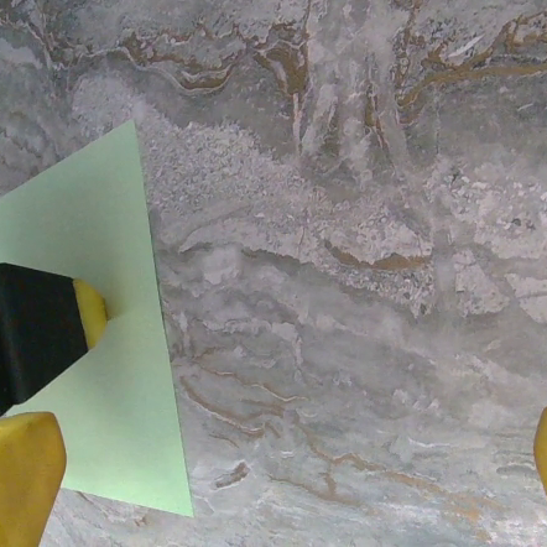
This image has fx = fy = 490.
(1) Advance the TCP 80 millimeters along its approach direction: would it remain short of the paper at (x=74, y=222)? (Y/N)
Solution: Y.
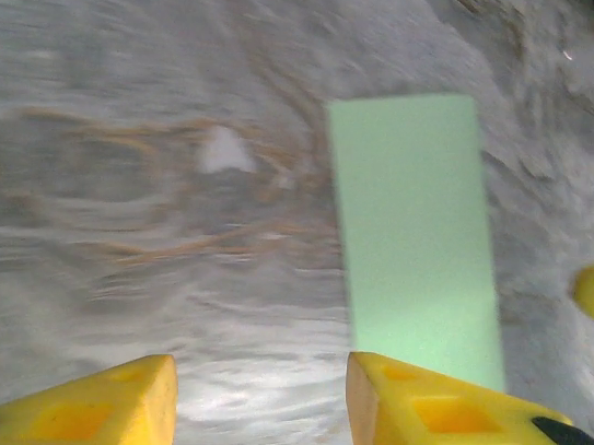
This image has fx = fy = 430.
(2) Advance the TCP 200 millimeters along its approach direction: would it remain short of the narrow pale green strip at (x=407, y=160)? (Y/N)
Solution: N.
